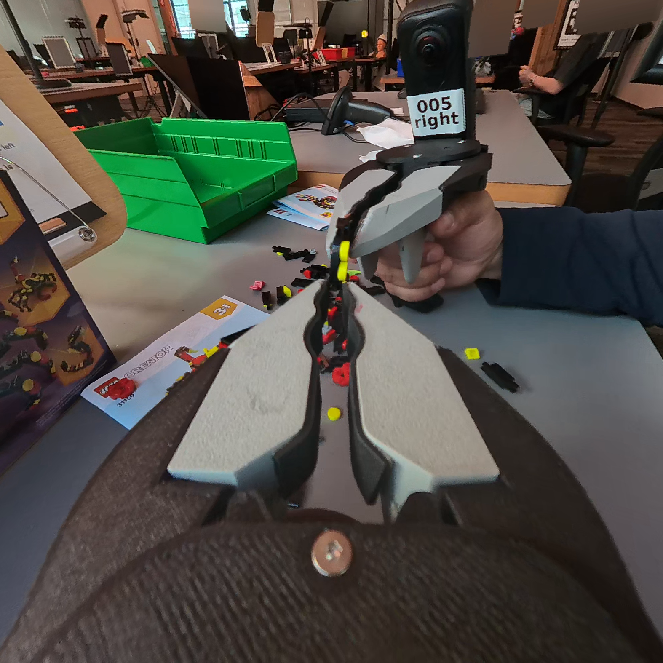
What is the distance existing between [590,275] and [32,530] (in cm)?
39.7

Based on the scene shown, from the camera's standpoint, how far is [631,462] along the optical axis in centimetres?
18.6

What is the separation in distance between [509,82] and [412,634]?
358.6cm

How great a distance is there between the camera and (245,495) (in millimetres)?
62

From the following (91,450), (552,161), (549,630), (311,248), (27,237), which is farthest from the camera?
(552,161)

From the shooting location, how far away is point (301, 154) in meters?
0.635

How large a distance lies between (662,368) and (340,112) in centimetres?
74.1

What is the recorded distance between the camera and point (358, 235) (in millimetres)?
159

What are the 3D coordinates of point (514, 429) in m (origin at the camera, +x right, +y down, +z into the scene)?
(0.039, 0.021, 0.073)

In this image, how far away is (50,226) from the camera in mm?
265

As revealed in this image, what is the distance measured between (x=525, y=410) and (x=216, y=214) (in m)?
0.361

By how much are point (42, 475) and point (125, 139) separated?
55.9 cm

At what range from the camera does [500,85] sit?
102.19 inches

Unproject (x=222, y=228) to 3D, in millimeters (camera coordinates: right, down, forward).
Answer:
(-137, -132, 423)

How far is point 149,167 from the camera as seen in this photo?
36.0 cm

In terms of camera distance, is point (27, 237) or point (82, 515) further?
point (27, 237)

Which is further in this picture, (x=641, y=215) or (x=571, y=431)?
(x=641, y=215)

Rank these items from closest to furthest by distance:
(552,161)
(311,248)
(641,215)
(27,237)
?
(27,237)
(641,215)
(311,248)
(552,161)

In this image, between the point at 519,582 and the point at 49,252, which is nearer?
the point at 519,582

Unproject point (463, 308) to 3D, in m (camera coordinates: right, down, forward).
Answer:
(0.117, -0.022, 0.299)

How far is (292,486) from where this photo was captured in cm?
7.7

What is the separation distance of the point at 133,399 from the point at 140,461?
18.8cm

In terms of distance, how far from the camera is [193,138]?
555 mm
